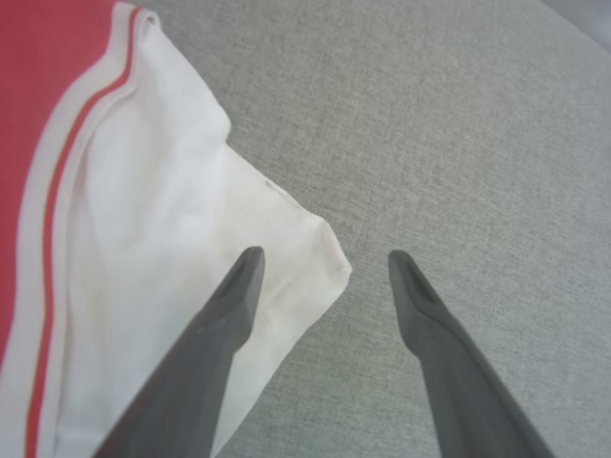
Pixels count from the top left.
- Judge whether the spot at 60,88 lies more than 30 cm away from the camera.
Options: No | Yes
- No
